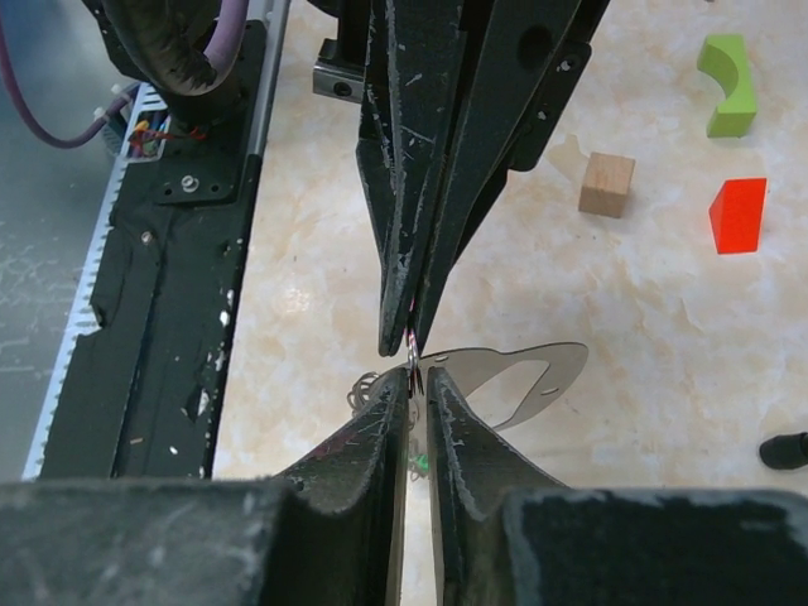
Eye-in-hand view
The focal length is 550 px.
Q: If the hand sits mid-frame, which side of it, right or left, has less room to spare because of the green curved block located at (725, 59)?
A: Right.
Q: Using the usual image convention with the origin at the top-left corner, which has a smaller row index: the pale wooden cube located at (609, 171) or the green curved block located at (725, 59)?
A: The green curved block.
